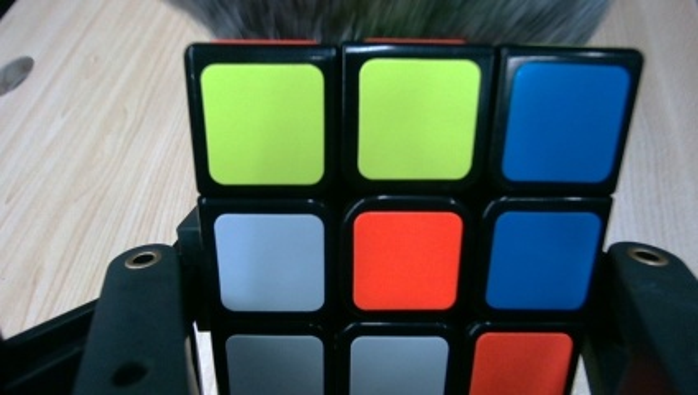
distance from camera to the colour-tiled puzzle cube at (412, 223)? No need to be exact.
Around 0.06 m.
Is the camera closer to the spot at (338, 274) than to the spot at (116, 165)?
Yes.
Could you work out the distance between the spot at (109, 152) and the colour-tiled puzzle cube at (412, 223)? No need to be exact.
Around 0.26 m.
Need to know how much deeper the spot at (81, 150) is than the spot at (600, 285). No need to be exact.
Around 0.18 m.
